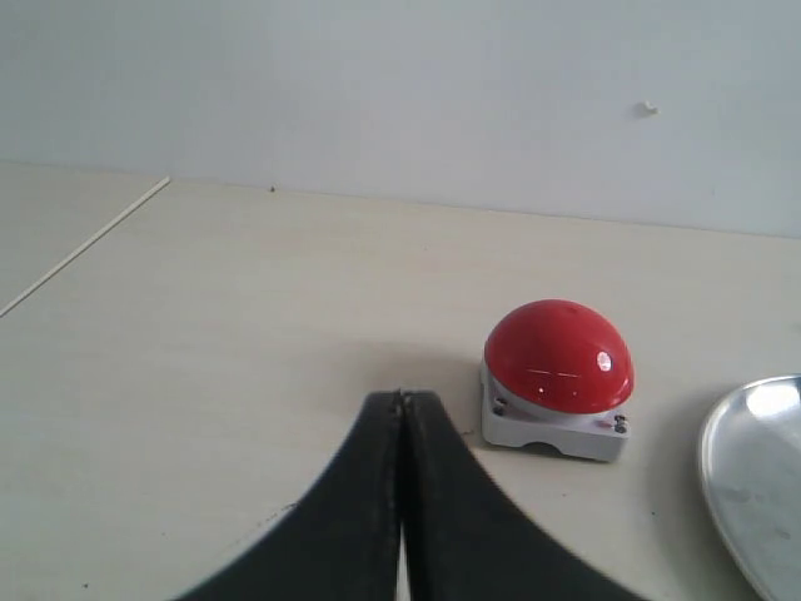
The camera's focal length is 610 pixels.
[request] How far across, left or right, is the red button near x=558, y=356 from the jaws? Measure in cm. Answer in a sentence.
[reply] The lateral move that lines the hand up with the red button near x=558, y=356 is 9.3 centimeters right.
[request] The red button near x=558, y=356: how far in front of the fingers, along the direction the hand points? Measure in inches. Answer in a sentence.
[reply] Depth-wise, along the approach, the red button near x=558, y=356 lies in front of the fingers by 8.6 inches.
